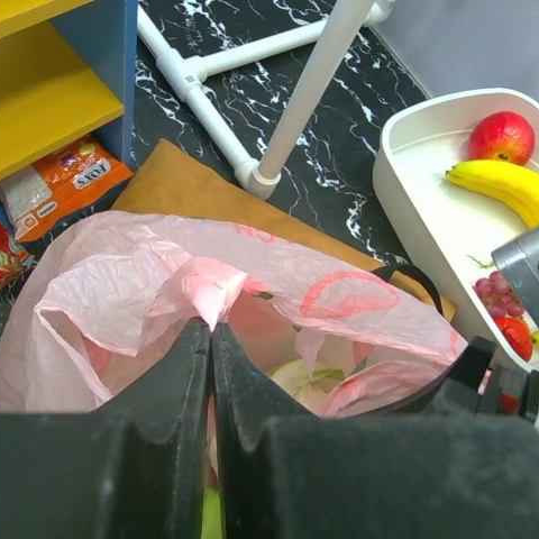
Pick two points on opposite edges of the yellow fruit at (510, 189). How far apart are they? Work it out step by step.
Physical size ≈ 5.4 cm
Edges: (503, 203), (523, 168)
Size in the image = √((523 - 503)² + (203 - 168)²) = 40 px
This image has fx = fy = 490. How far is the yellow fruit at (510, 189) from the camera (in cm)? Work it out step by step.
Depth = focal length × physical size / size in the image = 490 × 5.4 / 40 = 66.2 cm
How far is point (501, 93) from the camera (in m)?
0.638
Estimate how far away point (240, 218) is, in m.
0.531
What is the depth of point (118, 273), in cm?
22.3
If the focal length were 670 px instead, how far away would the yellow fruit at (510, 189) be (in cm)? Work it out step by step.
Depth = focal length × physical size / size in the image = 670 × 5.4 / 40 = 90.5 cm
